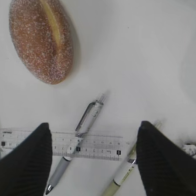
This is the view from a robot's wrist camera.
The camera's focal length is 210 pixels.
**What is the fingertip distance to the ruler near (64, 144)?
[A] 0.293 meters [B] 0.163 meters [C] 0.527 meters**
[B] 0.163 meters

